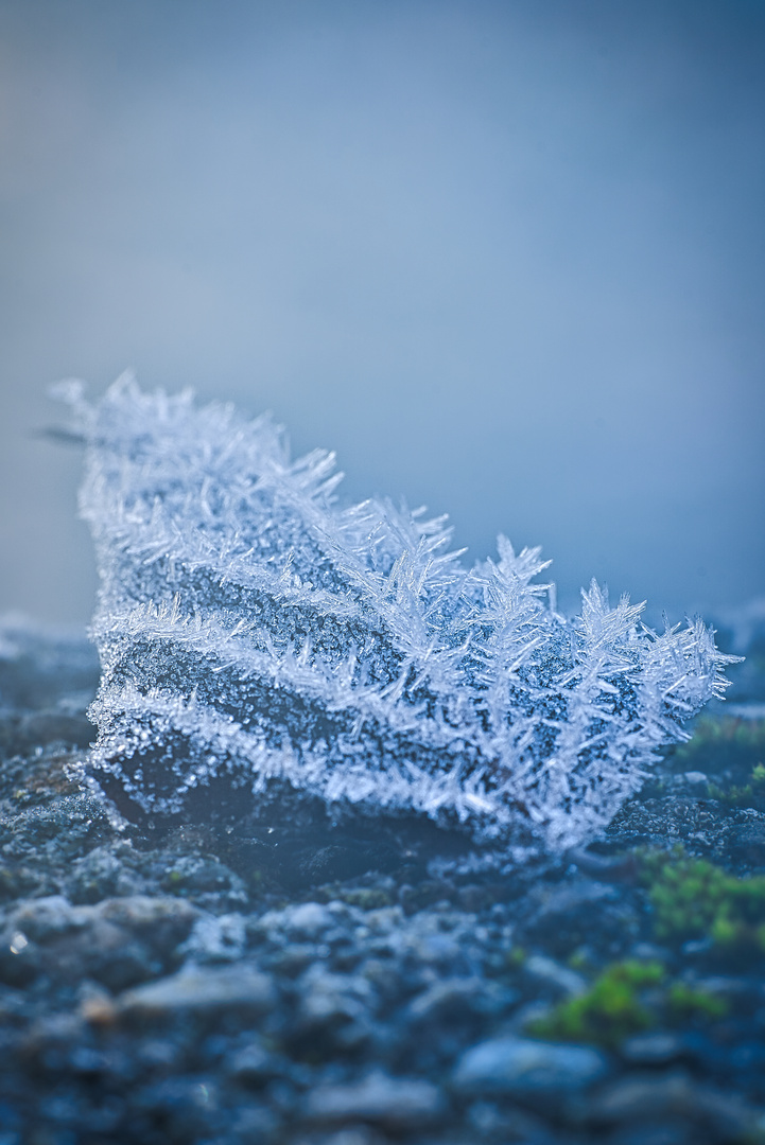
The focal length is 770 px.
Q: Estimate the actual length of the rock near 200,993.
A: About 1.1 cm.
